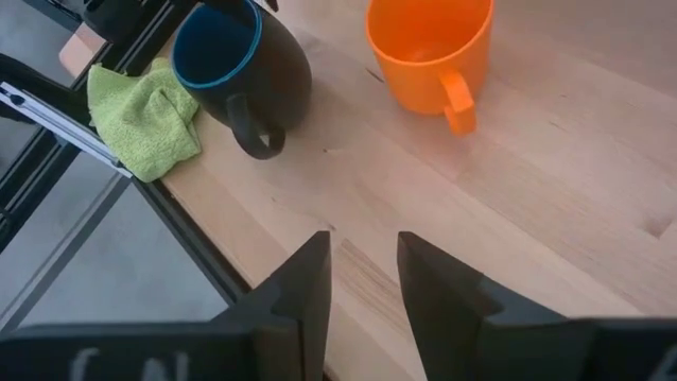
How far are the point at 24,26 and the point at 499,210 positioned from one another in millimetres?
2818

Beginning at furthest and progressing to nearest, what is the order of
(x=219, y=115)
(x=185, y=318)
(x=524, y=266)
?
(x=185, y=318)
(x=219, y=115)
(x=524, y=266)

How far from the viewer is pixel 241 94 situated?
0.27 meters

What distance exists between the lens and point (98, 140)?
403 millimetres

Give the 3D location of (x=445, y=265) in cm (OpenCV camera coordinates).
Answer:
(2.5, 1.8, 8.1)

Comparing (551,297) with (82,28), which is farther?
(82,28)

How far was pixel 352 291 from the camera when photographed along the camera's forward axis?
0.30 m

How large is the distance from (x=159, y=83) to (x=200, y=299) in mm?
1152

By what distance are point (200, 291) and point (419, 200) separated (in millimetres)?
1293

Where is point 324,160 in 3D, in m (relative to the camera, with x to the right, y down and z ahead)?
(-0.014, -0.029, 0.336)

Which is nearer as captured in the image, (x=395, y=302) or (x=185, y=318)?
(x=395, y=302)

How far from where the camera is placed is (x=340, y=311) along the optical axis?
29.6 centimetres

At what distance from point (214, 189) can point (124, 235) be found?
4.921ft

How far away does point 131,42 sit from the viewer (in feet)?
1.52

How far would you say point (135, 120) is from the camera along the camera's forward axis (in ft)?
1.24

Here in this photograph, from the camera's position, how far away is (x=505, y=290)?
70 millimetres

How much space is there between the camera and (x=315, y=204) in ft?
1.08

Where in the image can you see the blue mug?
[238,64]
